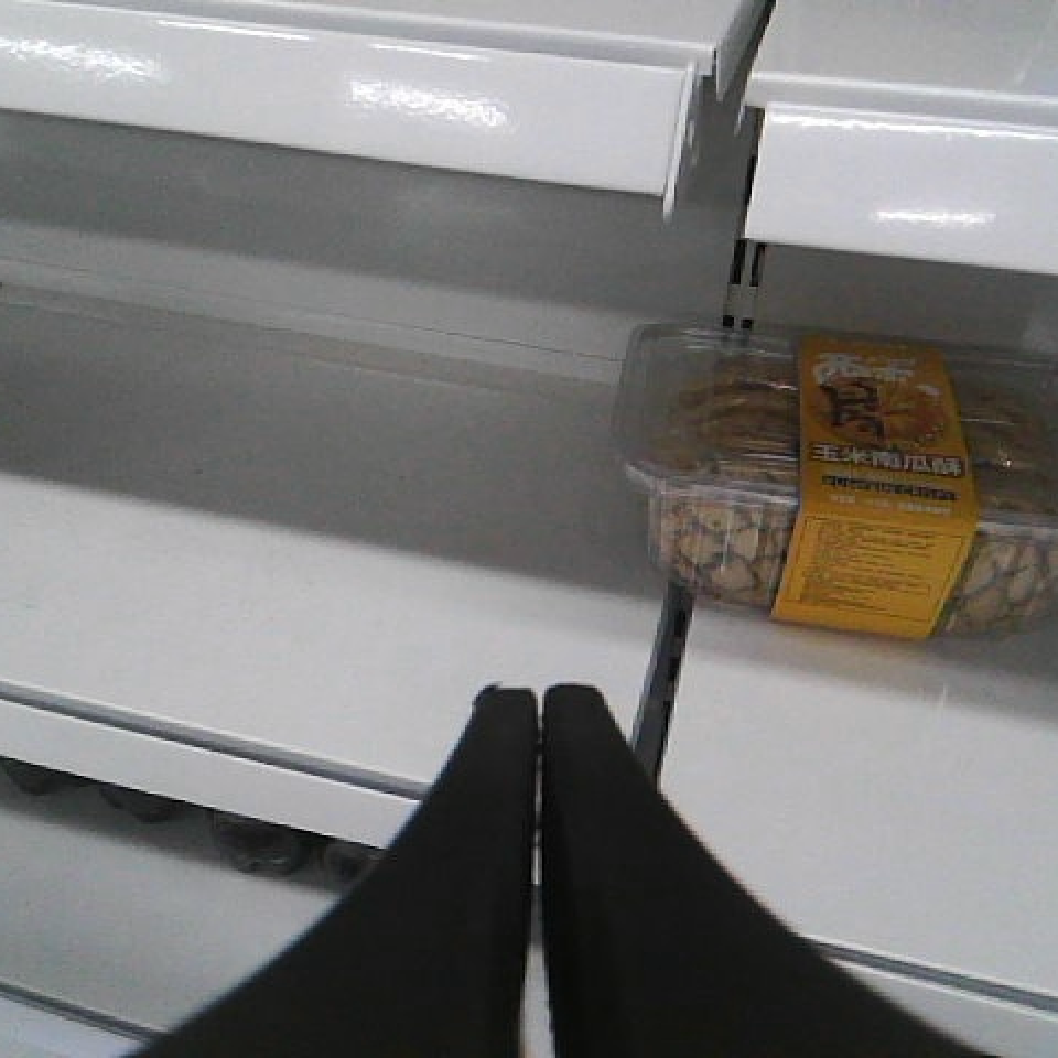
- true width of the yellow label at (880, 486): 7.2cm
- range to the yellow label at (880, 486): 46.9cm
